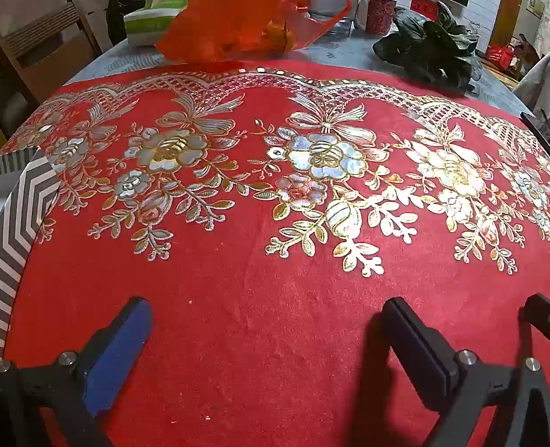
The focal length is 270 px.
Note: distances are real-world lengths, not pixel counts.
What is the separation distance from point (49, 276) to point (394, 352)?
18.5 centimetres

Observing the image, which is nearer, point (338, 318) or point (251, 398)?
point (251, 398)

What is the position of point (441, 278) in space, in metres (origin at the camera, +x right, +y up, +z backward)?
(0.088, -0.029, -0.122)

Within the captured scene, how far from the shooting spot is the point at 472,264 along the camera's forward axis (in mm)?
126

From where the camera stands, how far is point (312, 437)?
8.1cm

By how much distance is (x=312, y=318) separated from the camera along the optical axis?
111 millimetres

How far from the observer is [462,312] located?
0.110m

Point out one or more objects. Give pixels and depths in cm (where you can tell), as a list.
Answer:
- red embroidered cloth (270, 320): 11.0 cm
- wooden chair (45, 47)
- tissue box (151, 16): 29.6 cm
- red plastic bag (243, 7): 20.7 cm

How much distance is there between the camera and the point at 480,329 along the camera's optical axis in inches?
4.09

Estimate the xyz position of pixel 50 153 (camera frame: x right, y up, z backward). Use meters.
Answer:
(-0.206, 0.064, -0.179)

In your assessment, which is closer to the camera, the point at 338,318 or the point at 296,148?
the point at 338,318

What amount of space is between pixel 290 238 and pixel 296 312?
0.038 metres

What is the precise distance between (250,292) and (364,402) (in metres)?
0.070

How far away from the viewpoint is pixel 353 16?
0.341 m

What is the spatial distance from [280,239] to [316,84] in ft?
0.584

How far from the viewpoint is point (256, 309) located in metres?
0.113

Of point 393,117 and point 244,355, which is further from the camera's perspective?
point 393,117

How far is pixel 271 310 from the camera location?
113 mm
